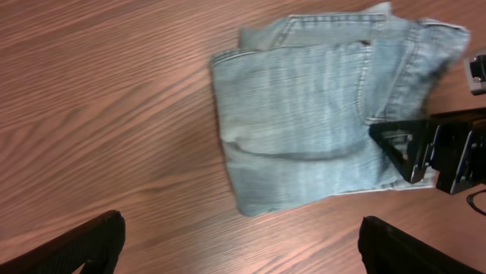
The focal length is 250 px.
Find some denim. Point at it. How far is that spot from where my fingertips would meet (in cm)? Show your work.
Where the fingertips would meet: pixel (241, 225), depth ≈ 9.5 cm
Denim: pixel (326, 73), depth ≈ 30.8 cm
Forward = object depth - fingertip depth = 30.8 - 9.5 = 21.3 cm
Right of the fingertips ≈ 10.5 cm
Down from the fingertips ≈ -11.4 cm
Total distance = sqrt(forward^2 + right^2 + down^2) = sqrt(21.3^2 + 10.5^2 + (-11.4)^2) = 26.3 cm
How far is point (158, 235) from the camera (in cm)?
33.0
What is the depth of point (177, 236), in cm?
33.2
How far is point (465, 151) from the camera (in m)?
0.21
